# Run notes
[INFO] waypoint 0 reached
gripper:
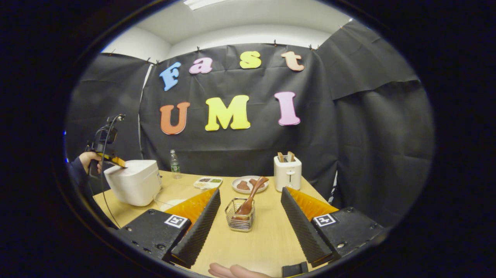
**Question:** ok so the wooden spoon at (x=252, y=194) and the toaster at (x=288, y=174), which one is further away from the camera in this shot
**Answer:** the toaster

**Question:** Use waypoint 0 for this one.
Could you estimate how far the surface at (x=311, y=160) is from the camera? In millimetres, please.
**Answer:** 921 millimeters

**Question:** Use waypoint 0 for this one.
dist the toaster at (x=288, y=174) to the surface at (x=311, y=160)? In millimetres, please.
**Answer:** 507 millimeters

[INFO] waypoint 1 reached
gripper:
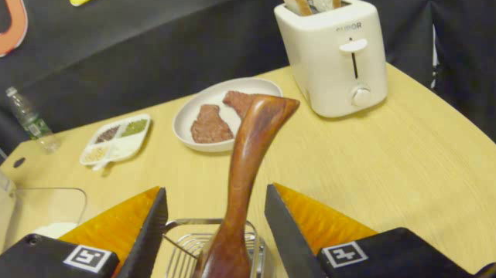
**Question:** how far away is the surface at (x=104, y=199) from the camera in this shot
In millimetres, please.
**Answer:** 349 millimeters

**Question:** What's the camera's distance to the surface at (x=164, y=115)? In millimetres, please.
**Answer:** 543 millimeters

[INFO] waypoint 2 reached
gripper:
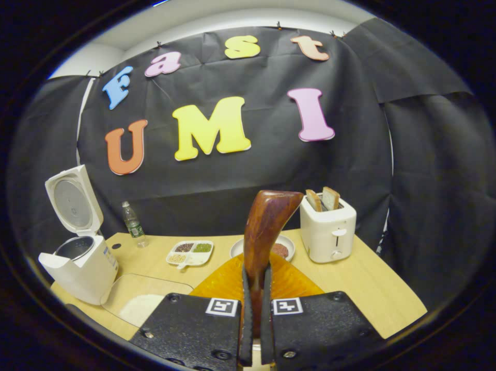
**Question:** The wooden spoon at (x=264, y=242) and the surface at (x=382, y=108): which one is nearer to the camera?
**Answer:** the wooden spoon at (x=264, y=242)

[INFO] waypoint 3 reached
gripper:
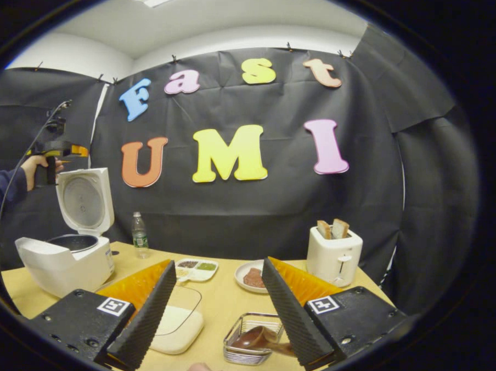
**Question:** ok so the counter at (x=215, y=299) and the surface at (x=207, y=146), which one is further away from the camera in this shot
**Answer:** the surface at (x=207, y=146)

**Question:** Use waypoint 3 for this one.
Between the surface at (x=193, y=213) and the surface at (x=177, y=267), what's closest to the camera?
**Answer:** the surface at (x=177, y=267)

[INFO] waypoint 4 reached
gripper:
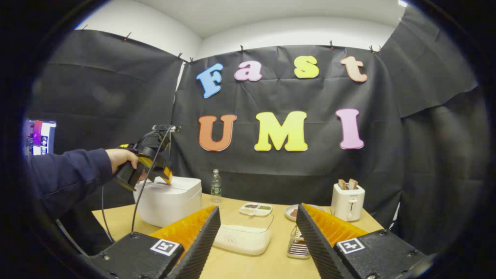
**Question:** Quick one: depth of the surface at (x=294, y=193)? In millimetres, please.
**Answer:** 949 millimeters

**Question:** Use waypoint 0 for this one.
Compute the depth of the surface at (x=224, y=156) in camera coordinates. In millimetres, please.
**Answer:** 960 millimeters

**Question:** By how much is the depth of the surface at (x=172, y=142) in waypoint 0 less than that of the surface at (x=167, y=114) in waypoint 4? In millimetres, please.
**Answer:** 325 millimeters

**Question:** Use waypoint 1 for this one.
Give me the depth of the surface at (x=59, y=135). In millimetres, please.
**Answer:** 635 millimeters

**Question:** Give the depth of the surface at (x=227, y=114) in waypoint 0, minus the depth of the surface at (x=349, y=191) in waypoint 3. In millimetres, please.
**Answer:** 211 millimeters

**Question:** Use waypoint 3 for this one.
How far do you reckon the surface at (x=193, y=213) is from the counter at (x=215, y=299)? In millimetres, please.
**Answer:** 533 millimeters

